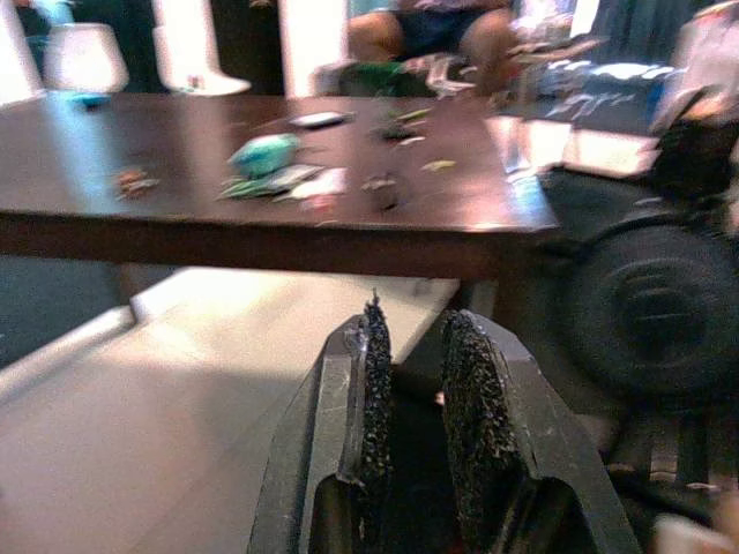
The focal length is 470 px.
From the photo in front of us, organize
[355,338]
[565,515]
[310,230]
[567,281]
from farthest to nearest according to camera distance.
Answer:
[567,281] > [310,230] > [355,338] > [565,515]

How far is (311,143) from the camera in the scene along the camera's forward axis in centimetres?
78.3

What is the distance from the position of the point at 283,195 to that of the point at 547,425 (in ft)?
1.610

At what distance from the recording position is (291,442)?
2.83 inches

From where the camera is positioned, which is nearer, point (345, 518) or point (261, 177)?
point (345, 518)

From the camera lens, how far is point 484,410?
77mm

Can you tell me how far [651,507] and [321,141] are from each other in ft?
2.761

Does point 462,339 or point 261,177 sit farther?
point 261,177

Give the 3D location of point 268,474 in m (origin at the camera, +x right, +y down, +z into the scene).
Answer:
(-0.015, 0.030, 0.068)

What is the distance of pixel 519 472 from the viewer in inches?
2.64

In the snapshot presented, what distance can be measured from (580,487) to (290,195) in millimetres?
498

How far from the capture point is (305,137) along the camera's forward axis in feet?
2.678

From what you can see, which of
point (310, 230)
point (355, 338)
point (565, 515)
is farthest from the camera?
point (310, 230)

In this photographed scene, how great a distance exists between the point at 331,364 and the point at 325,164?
1.950ft

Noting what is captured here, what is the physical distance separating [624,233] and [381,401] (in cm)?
75.1

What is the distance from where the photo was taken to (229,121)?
88.2cm

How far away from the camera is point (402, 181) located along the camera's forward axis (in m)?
0.571

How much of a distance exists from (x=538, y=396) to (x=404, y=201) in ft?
1.468

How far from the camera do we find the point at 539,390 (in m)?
0.077

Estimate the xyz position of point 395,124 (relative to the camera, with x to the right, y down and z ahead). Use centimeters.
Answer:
(4.6, -27.3, 86.6)

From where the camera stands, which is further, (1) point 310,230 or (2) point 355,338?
(1) point 310,230

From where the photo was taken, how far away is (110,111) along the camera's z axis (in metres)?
0.923

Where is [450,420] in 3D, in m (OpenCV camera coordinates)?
(0.016, 0.030, 0.096)
